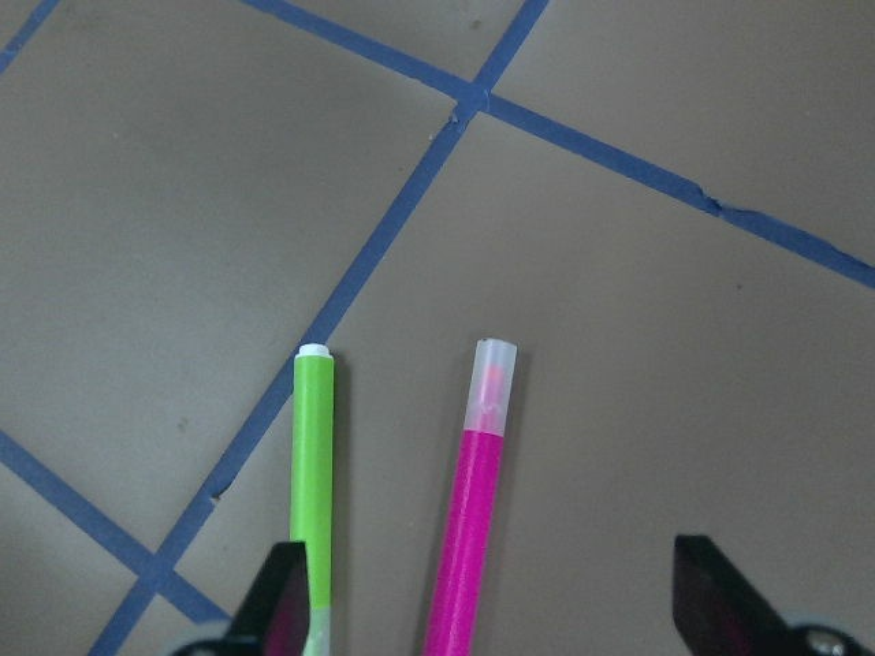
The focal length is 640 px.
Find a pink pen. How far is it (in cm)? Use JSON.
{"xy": [469, 518], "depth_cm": 22.8}
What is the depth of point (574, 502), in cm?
23.5
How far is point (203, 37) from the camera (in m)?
0.317
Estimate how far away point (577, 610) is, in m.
0.226
